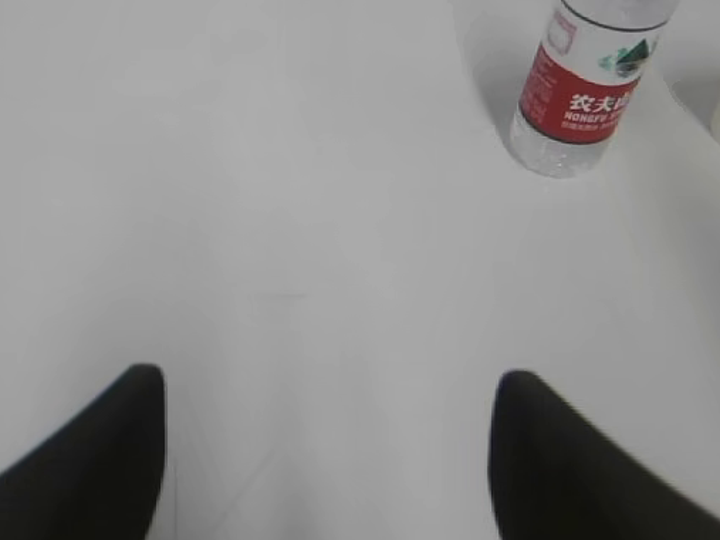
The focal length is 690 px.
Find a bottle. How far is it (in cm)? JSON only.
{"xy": [592, 56], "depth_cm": 40.2}
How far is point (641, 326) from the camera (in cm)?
40.1
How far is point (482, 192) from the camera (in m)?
0.466
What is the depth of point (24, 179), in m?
0.462
